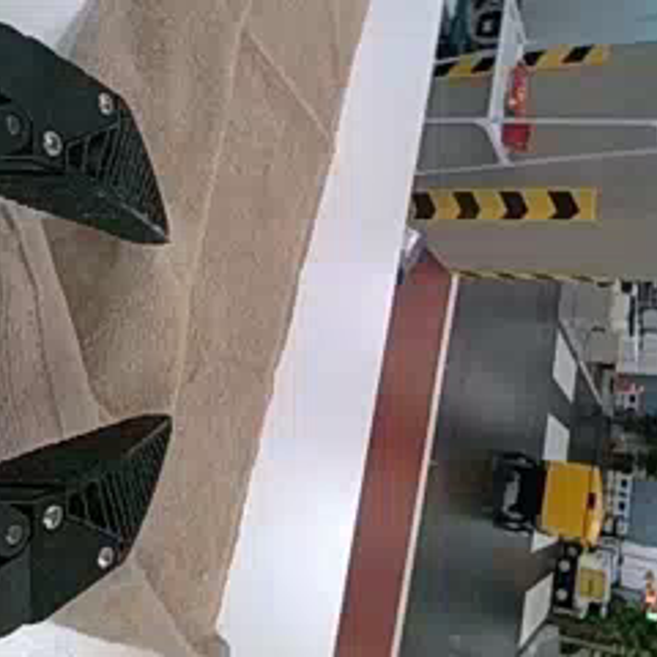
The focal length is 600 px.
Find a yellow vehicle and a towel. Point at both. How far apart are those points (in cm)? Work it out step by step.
Yellow vehicle: pixel (548, 491), depth ~ 452.6 cm
Towel: pixel (105, 329), depth ~ 27.5 cm
Difference across the image ~ 188.9 cm
Depth difference = 452.6 - 27.5 = 425.1 cm
Total distance = sqrt(difference across the image**2 + depth difference**2) = sqrt(188.9**2 + 425.1**2) = 465.2 cm
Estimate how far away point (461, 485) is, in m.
3.772
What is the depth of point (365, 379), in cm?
56.3
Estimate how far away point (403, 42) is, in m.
0.591
